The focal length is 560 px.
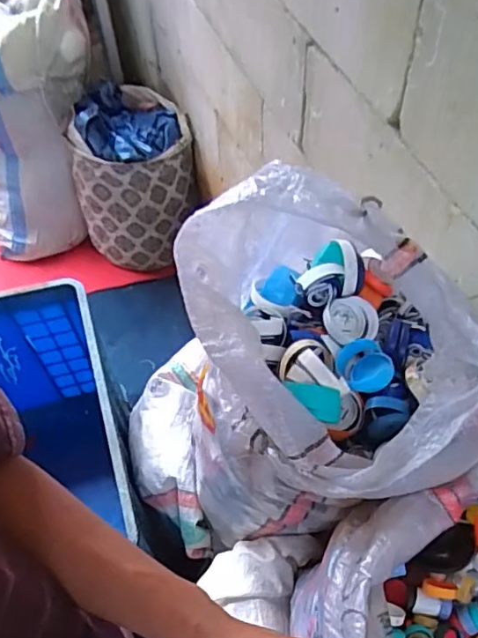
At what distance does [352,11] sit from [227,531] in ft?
2.657

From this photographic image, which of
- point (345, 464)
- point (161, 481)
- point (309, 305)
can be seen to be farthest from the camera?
point (161, 481)

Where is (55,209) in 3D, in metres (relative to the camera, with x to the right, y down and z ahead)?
(-0.601, -0.343, 2.119)

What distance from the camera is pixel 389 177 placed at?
0.830 metres

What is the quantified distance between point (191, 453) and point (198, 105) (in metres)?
1.153

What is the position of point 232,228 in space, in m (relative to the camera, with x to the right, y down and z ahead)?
(-0.002, -0.088, 0.623)

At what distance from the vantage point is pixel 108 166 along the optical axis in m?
1.882

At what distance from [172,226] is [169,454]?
111.6cm

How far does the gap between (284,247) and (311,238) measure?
4.1 cm

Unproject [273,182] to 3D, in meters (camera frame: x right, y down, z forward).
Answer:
(0.038, -0.126, 0.582)

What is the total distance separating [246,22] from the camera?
4.168 ft

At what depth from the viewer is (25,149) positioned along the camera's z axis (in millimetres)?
2017

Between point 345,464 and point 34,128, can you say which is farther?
point 34,128

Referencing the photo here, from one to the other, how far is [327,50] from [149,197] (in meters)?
1.085

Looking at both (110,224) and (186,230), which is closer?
(186,230)

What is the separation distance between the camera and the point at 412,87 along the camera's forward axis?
0.738 m

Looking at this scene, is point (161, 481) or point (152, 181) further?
point (152, 181)

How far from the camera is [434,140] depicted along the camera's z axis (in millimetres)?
721

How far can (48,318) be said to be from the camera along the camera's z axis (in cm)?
126.4

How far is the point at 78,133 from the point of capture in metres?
1.907

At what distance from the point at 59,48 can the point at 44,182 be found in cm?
41.0

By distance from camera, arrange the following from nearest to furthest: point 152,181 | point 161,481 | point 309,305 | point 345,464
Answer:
point 345,464 < point 309,305 < point 161,481 < point 152,181

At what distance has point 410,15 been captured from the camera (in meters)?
0.705
